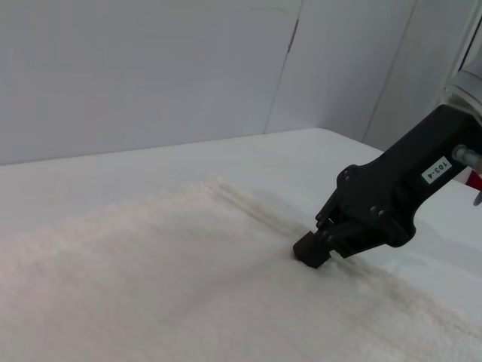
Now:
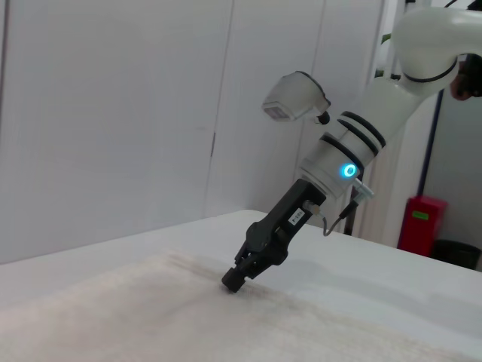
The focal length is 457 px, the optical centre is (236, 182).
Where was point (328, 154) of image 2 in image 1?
out of view
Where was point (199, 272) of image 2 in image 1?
[259, 218]
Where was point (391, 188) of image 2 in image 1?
hidden
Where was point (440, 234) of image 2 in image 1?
out of view
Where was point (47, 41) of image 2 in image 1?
out of view
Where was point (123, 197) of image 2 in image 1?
[166, 96]
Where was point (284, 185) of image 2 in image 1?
[367, 103]
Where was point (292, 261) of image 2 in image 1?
hidden
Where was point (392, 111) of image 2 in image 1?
out of view
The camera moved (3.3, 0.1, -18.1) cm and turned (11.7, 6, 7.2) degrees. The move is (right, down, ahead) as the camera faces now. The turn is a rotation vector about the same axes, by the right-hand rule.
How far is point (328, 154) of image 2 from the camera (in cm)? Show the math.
Same point in image 1: out of view, so can't triangulate
Estimated depth ≈ 47.1 cm
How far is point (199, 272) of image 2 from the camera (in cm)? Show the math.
Same point in image 1: (259, 218)
Lens distortion: small
Without the rotation = (259, 218) rotated by (-11.7, -6, -7.2) degrees = (222, 314)
Parallax in y = 314 − 272 = 42 px
Pixels from centre = 314 − 182 = 132 px
Depth = (focal length × move down − pixels from centre × move ahead) ÷ parallax = (457 × 0.1 − 132 × (-18.1)) ÷ 42 = (45.7 − (-2389.2)) ÷ 42 = 2434.9 ÷ 42 = 58.0 cm
